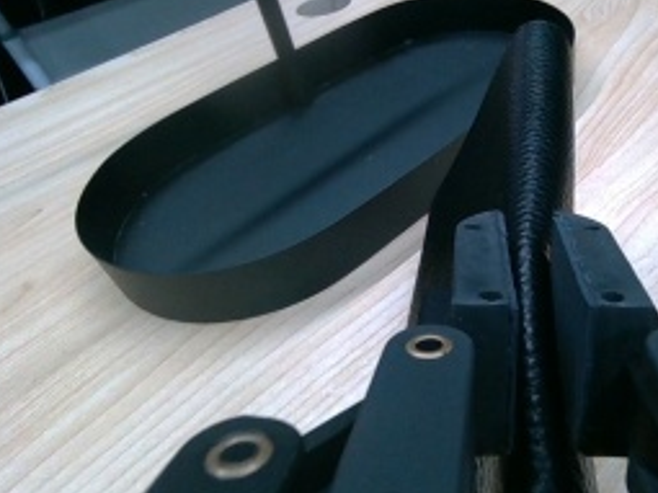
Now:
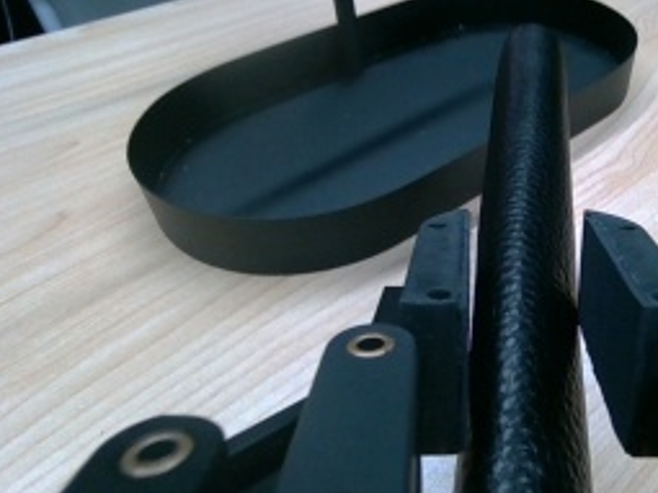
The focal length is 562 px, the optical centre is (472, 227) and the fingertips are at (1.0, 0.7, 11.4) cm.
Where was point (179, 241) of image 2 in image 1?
[136, 298]
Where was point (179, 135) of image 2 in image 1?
[134, 190]
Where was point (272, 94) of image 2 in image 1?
[224, 136]
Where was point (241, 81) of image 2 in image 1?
[190, 128]
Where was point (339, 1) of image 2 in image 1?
[274, 34]
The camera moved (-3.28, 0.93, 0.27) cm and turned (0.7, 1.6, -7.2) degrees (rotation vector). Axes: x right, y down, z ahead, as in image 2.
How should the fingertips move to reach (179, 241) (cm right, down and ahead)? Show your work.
Same point in image 1: (136, 298)
Lens distortion: small
Without the rotation = (136, 298) rotated by (-0.7, -1.6, 7.2) degrees = (107, 262)
Disparity in x = 107 - 179 = -72 px
Pixels from centre = 107 - 472 = -365 px
Depth = (focal length · move right - pixels from centre · move ahead) / disparity = (562 · (-3.28) - (-365) · 0.27) / (-72) = (-1843.36 - (-98.55)) / (-72) = -1744.81 / (-72) = 24.2 cm
Right of the camera = (x - centre x) · depth / focal length = (179 - 472) · 24.2 / 562 = -12.6 cm
Down from the camera = (y - centre y) · depth / focal length = (241 - 227) · 24.2 / 562 = 0.6 cm
From the fingertips = (right, down, depth) - fingertips = (-12.6, 0.6, 24.2) - (1.0, 0.7, 11.4) = (-13.6, -0.1, 12.8) cm
Between the fingers? no
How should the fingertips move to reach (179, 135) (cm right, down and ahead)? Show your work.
Same point in image 1: (134, 190)
Lens distortion: small
Without the rotation = (134, 190) rotated by (-0.7, -1.6, 7.2) degrees = (120, 153)
Disparity in x = 120 - 179 = -59 px
Pixels from centre = 120 - 472 = -352 px
Depth = (focal length · move right - pixels from centre · move ahead) / disparity = (562 · (-3.28) - (-352) · 0.27) / (-59) = (-1843.36 - (-95.04)) / (-59) = -1748.32 / (-59) = 29.6 cm
Right of the camera = (x - centre x) · depth / focal length = (179 - 472) · 29.6 / 562 = -15.4 cm
Down from the camera = (y - centre y) · depth / focal length = (135 - 227) · 29.6 / 562 = -4.8 cm
From the fingertips = (right, down, depth) - fingertips = (-15.4, -4.8, 29.6) - (1.0, 0.7, 11.4) = (-16.4, -5.5, 18.2) cm
Between the fingers? no
